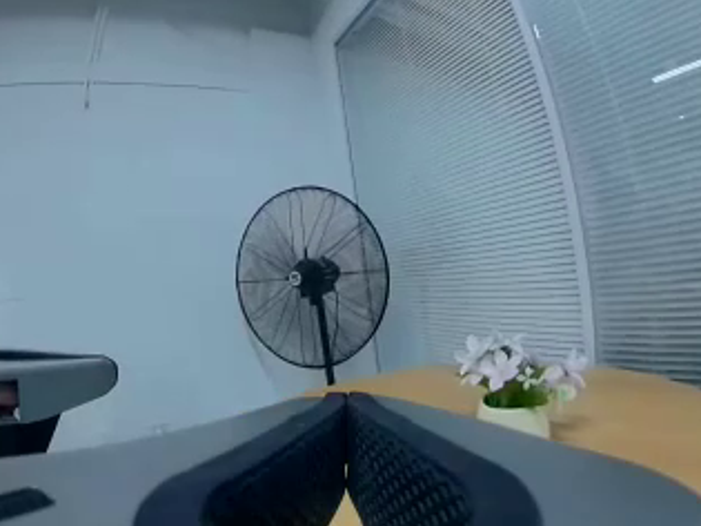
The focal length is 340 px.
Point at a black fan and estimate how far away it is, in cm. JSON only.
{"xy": [312, 268], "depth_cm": 142.7}
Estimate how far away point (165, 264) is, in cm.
148.8
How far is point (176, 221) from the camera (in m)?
1.541
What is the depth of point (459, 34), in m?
1.121
